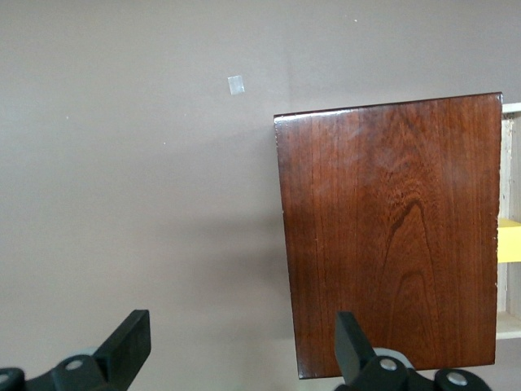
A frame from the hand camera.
Q: how far to the yellow block from the fingertips
A) 41.3 cm
B) 67.7 cm
A: A
